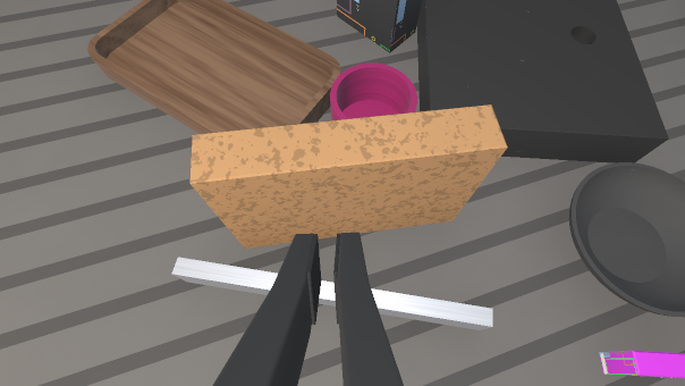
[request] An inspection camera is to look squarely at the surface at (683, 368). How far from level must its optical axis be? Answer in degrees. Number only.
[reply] 90
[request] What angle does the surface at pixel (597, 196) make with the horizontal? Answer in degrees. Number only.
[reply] 38
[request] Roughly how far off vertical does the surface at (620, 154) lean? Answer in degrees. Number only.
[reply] 0
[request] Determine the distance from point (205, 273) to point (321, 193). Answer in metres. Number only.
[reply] 0.09
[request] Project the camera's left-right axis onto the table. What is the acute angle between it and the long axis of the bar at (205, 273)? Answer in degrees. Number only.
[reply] 10
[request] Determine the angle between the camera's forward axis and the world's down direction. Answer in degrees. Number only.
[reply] 24
